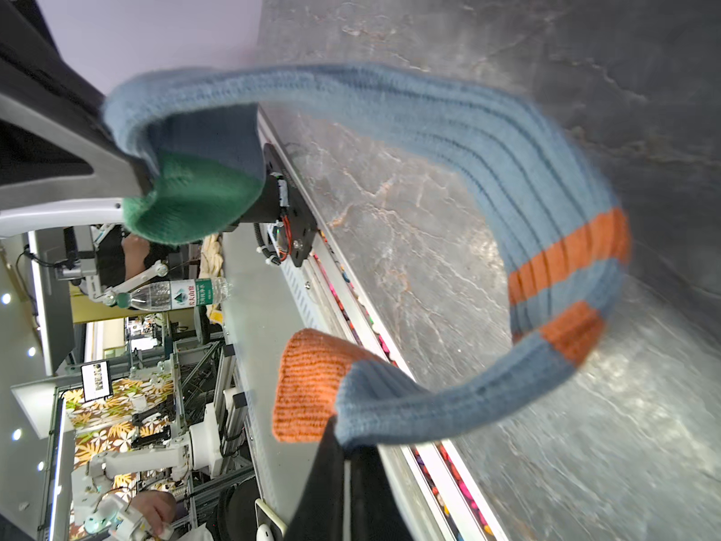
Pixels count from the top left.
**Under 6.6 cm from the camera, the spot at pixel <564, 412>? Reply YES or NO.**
NO

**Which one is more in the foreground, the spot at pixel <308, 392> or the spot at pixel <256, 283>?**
The spot at pixel <308, 392>

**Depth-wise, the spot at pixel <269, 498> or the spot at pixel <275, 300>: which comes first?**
The spot at pixel <275, 300>

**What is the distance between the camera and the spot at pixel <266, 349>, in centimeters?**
51.4 cm

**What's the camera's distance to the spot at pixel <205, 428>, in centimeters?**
83.7 cm

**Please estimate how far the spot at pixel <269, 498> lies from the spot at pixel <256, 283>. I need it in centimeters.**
37.9 cm

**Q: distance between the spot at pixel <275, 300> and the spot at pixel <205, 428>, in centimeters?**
61.0 cm

